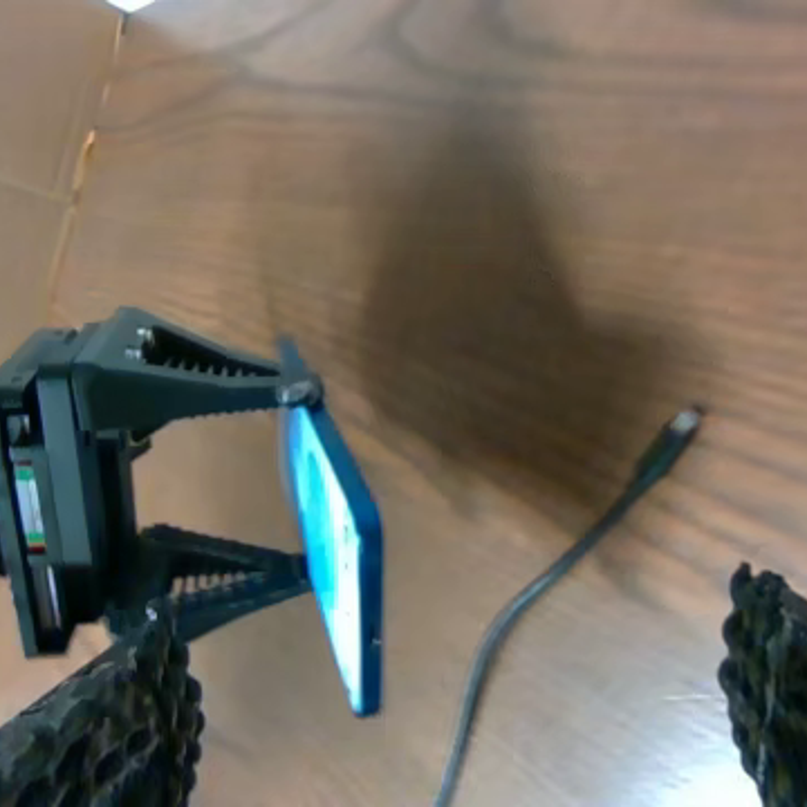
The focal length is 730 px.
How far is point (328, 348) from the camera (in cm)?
42.3
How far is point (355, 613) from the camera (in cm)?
20.8
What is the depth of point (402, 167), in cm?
40.3
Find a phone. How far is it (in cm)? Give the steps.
Location: (335, 505)
Edges: (310, 406), (380, 696)
Size in pixels = √((380 - 310)² + (696 - 406)²) = 298 px
Real size ≈ 9.6 cm
Depth = focal length × real size / size in pixels = 730 × 9.6 / 298 = 23.5 cm
